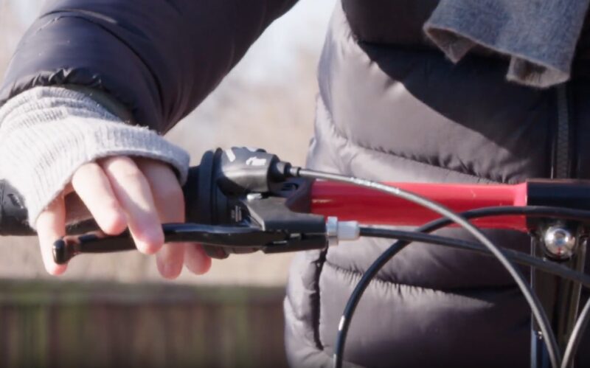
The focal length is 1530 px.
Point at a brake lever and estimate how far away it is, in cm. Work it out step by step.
Position in the image: (172, 234)
Opposite edges: (53, 245), (287, 234)
Size in the image = sqrt((287 - 53)^2 + (245 - 234)^2) = 234 px
Physical size ≈ 13.0 cm
Distance = focal length * physical size / size in the image = 1530 * 13.0 / 234 = 85.0 cm
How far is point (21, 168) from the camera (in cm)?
89.1
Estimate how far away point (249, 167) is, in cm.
89.9
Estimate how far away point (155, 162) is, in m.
0.89
